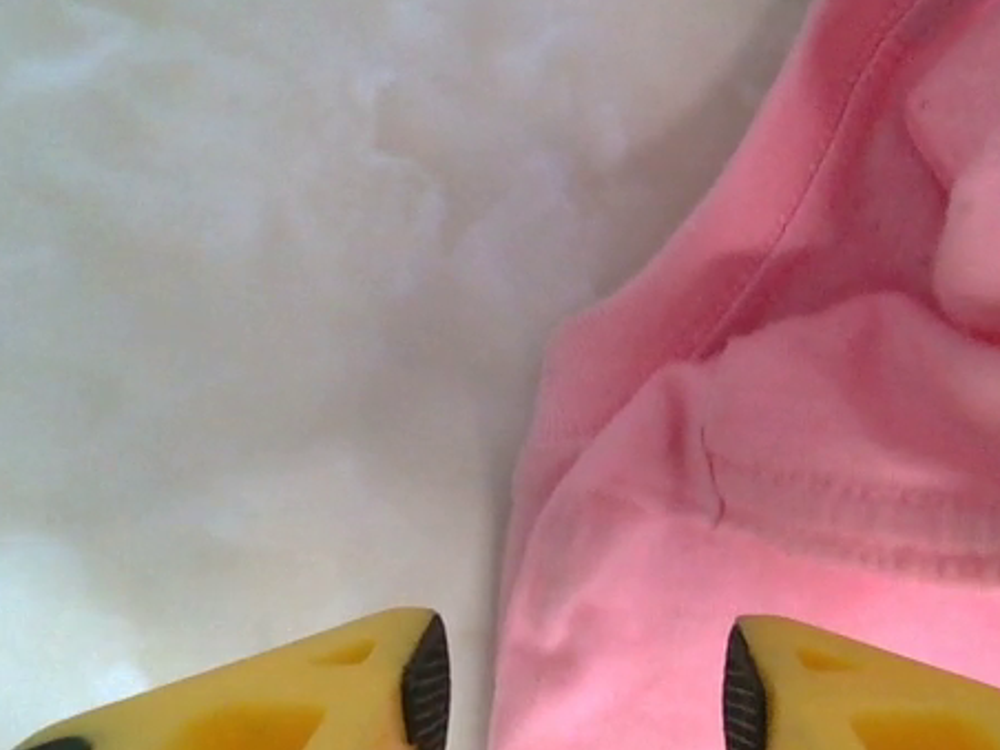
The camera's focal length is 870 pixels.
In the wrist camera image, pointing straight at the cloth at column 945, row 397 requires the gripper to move up.
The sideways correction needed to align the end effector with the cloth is 1.7 in to the right.
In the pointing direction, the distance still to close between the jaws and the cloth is 0.9 in.
